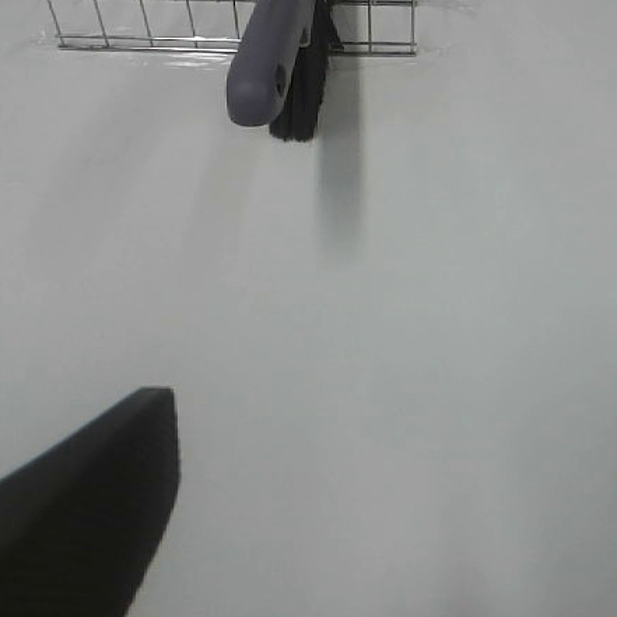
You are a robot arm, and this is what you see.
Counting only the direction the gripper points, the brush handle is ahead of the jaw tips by two hundred fifty-six millimetres.
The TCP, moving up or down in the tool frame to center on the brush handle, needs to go twenty-nine millimetres up.
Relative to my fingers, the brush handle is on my left.
